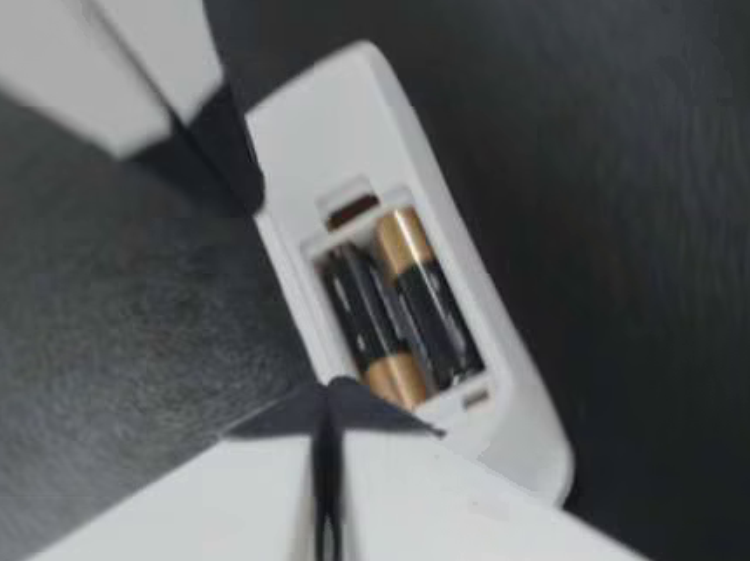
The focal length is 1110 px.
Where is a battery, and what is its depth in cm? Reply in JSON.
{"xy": [358, 295], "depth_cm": 27.8}
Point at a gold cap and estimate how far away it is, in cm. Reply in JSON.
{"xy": [402, 237], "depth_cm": 27.7}
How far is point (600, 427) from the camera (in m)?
0.268
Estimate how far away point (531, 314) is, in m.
0.282
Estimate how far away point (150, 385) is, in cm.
32.4
